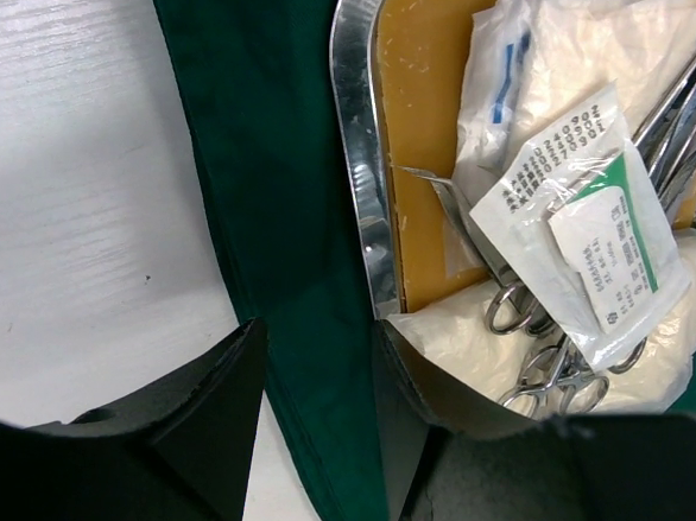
Q1. How far from the point at (674,318) is the point at (314,138)?
a) 0.194 metres
b) 0.117 metres
A1. a) 0.194 metres

Q2. Is the point at (674,318) further away from the camera than the point at (356,176)?
a) No
b) Yes
A2. b) Yes

Q3. Which lies at a shorter distance from the camera: the point at (187,218) or the point at (27,103)?
a) the point at (27,103)
b) the point at (187,218)
A3. a) the point at (27,103)

Q4. Range to the point at (114,197)?
a) 0.140 metres
b) 0.227 metres
c) 0.086 metres
A4. a) 0.140 metres

Q5. For this photo, is the point at (314,138) or the point at (149,395) closer to the camera?
a) the point at (314,138)
b) the point at (149,395)
A5. b) the point at (149,395)

Q6. Could you tell me how far apart the point at (356,176) and the point at (187,218) really are?
a) 0.098 metres
b) 0.057 metres
A6. b) 0.057 metres

